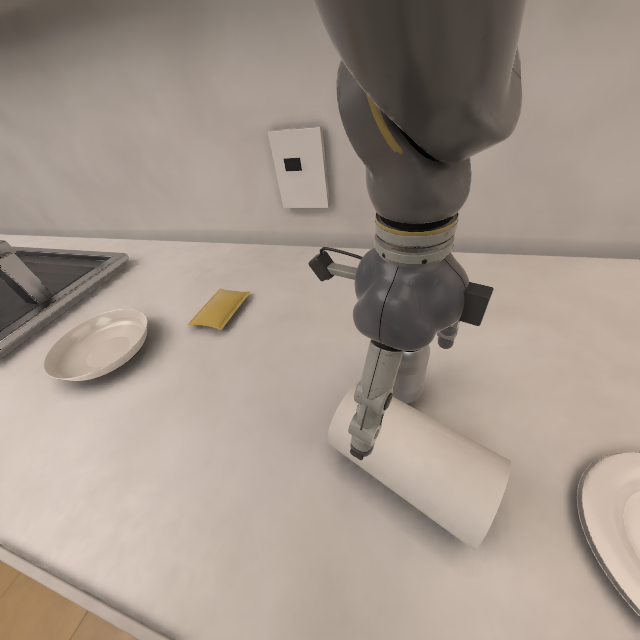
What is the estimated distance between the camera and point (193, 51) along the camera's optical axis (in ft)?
2.828

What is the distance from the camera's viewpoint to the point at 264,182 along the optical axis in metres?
1.078

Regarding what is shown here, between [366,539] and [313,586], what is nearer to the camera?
[313,586]

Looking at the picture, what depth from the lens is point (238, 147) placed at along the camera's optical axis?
1.018 meters

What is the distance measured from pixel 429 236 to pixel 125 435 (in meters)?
0.724

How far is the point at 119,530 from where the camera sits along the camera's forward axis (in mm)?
489

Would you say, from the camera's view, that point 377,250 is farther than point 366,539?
No

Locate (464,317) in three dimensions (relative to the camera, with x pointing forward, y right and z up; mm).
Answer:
(236, 119, 2)

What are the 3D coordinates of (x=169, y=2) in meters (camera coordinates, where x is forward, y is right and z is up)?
(0.800, -0.421, 0.887)

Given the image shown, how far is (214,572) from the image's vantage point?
0.433 metres

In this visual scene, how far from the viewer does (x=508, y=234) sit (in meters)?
0.954

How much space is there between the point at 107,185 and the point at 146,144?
0.360 meters

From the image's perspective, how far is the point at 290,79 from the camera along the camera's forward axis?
2.754ft

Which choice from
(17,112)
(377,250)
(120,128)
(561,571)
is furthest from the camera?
(17,112)

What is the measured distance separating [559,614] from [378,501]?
24.5 centimetres

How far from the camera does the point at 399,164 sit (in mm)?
162

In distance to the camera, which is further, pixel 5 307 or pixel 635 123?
pixel 5 307

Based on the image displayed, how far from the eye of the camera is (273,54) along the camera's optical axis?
0.812 metres

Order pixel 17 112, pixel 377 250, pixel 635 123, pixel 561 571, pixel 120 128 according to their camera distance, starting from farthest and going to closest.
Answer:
pixel 17 112
pixel 120 128
pixel 635 123
pixel 561 571
pixel 377 250

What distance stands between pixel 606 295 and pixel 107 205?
1.956 m

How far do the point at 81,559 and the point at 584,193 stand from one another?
1.416 meters

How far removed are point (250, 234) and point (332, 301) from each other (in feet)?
2.002

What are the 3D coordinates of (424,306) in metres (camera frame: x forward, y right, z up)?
(0.222, 0.081, 0.010)
